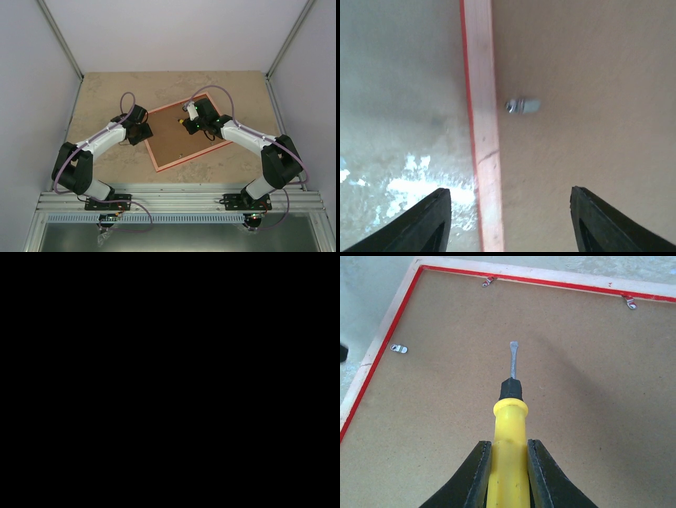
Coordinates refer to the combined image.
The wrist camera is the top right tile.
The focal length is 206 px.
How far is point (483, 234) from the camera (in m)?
0.161
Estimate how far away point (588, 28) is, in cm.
14.4
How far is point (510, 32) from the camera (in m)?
0.135
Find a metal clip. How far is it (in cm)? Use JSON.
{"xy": [521, 106], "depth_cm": 14.4}
